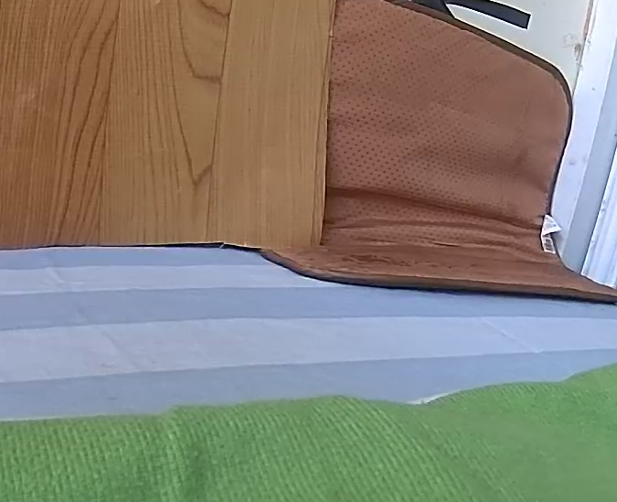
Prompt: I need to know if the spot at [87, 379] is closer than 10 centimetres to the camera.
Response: no

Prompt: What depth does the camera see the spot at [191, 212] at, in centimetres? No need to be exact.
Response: 57 centimetres

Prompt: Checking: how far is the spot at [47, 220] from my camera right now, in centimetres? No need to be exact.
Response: 52 centimetres

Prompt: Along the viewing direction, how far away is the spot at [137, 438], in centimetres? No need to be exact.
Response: 19 centimetres

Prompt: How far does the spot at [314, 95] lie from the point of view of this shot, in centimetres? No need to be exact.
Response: 60 centimetres

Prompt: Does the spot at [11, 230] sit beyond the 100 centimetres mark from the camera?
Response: no

